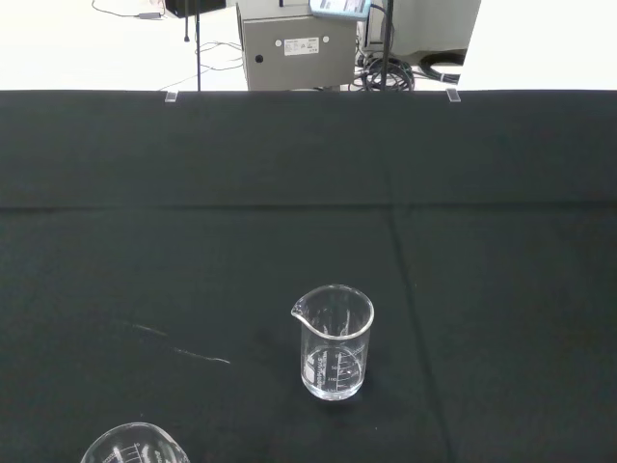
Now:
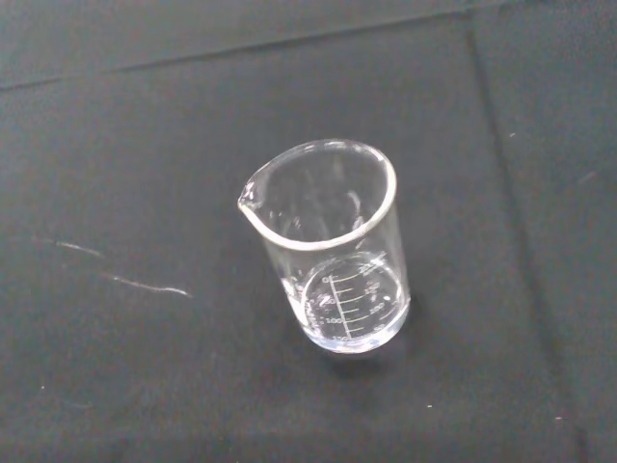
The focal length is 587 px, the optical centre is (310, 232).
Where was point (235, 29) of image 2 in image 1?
[239, 189]
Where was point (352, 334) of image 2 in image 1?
[338, 388]
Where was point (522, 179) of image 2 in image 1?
[421, 311]
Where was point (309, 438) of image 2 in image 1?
[314, 444]
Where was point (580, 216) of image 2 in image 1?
[451, 334]
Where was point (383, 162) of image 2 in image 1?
[368, 300]
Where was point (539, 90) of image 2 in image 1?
[430, 260]
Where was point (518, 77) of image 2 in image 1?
[418, 250]
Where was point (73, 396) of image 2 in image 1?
[164, 420]
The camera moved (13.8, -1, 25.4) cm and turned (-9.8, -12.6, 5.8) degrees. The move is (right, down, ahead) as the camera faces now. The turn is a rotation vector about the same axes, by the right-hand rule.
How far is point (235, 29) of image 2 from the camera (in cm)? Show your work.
Same point in image 1: (239, 189)
Lens distortion: small
Corrected for the turn = (239, 189) rotated by (9.8, 12.6, -5.8) degrees = (359, 87)
Shift in x = 359 - 235 = 124 px
Pixels from centre = 359 - 310 = 49 px
Depth = (focal length * move right - pixels from centre * move ahead) / shift = (587 * 13.8 - 49 * 25.4) / 124 = (8100.6 - 1244.6) / 124 = 6856 / 124 = 55.3 cm
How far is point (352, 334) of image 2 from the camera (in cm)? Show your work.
Same point in image 1: (338, 388)
Lens distortion: small
Corrected for the turn = (338, 388) rotated by (9.8, 12.6, -5.8) degrees = (479, 278)
Shift in x = 479 - 352 = 127 px
Pixels from centre = 479 - 310 = 169 px
Depth = (focal length * move right - pixels from centre * move ahead) / shift = (587 * 13.8 - 169 * 25.4) / 127 = (8100.6 - 4292.6) / 127 = 3808 / 127 = 30.0 cm
